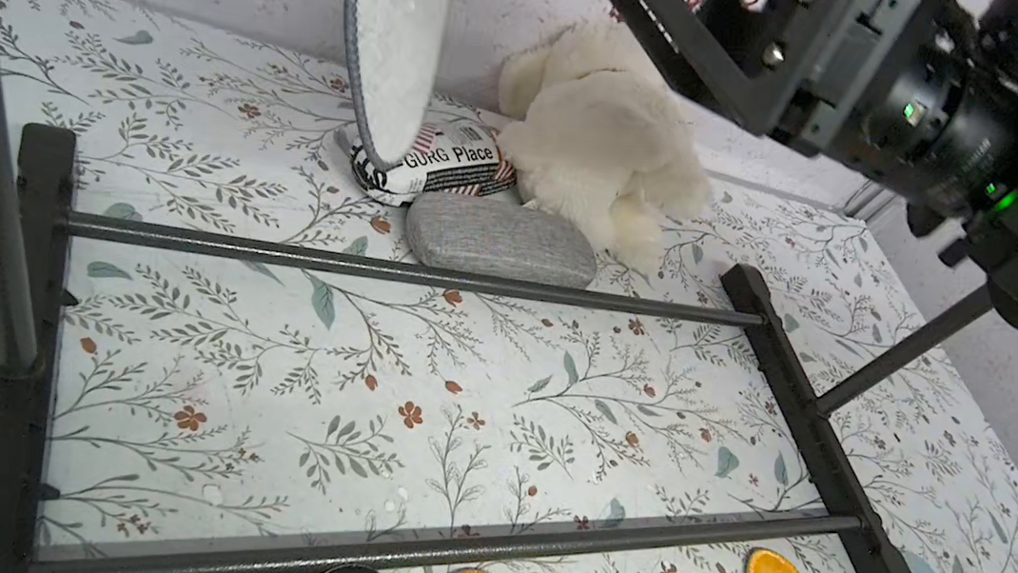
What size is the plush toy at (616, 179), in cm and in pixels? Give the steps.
Actual size ≈ 23.5 cm
Edges: (549, 45), (658, 263)
Apparent size = √((658 − 549)² + (263 − 45)²) = 244 px
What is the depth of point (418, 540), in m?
0.350
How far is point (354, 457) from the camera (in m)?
0.360
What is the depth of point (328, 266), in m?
0.418
